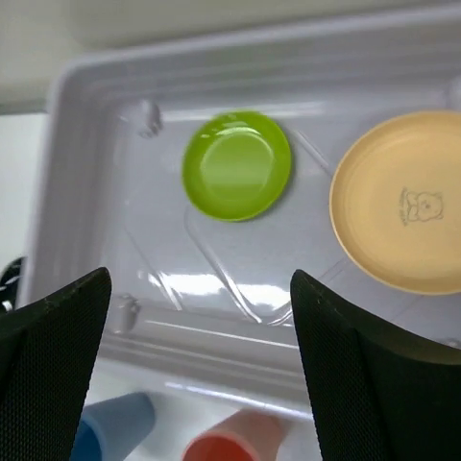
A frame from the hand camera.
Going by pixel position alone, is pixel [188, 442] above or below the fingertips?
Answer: below
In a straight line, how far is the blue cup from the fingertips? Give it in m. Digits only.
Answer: 0.362
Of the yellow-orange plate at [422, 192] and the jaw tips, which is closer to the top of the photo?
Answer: the yellow-orange plate at [422, 192]
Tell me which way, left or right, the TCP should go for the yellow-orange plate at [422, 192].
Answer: right
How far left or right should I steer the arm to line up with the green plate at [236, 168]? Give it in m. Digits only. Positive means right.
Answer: 0.034
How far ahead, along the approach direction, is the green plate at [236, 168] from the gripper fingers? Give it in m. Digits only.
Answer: 0.307
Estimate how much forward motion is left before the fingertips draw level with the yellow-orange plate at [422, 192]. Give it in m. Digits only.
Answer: 0.222
